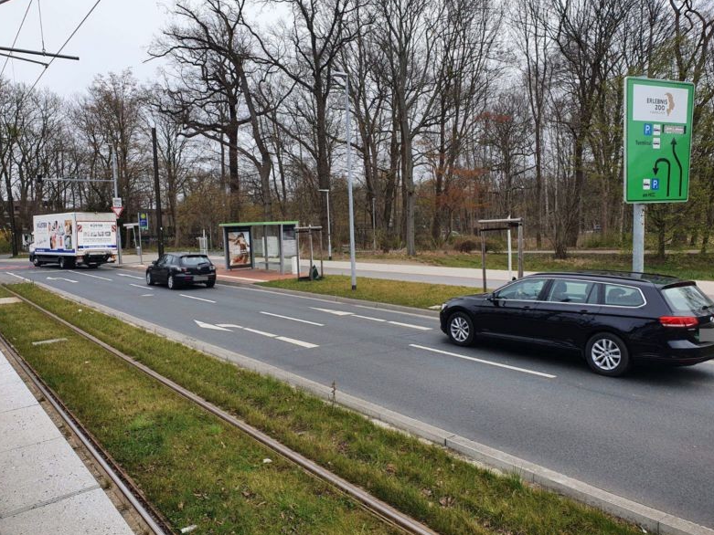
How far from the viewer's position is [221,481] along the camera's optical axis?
4277 millimetres

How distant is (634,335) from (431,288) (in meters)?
10.4

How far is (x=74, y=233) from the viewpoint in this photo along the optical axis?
31.6 meters

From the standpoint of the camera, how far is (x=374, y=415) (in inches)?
232

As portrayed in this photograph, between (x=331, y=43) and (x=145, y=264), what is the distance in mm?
20719

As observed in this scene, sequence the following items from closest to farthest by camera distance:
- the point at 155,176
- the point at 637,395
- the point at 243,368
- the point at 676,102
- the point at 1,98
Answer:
the point at 637,395
the point at 243,368
the point at 676,102
the point at 155,176
the point at 1,98

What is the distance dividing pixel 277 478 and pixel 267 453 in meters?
0.60

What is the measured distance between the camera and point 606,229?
3922cm

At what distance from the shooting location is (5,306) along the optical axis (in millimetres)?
15257

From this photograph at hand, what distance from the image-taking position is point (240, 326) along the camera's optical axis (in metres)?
12.2

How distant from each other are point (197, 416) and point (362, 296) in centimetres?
1111

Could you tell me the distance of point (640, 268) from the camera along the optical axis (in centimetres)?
1042

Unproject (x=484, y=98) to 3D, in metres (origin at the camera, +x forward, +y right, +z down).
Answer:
(39.91, 10.03, -13.29)

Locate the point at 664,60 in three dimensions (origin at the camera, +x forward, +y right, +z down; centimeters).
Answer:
(2181, 1316, -887)

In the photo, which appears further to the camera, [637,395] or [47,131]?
[47,131]

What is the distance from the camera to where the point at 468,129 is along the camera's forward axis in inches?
1612

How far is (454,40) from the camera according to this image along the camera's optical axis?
3612 cm

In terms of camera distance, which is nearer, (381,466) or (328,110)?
(381,466)

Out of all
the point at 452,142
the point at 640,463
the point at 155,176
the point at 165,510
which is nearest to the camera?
the point at 165,510

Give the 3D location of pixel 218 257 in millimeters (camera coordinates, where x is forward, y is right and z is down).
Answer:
(42352, -11529, -801)

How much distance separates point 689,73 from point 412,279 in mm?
14501

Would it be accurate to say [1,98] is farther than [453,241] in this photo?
Yes

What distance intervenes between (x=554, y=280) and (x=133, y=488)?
690 cm
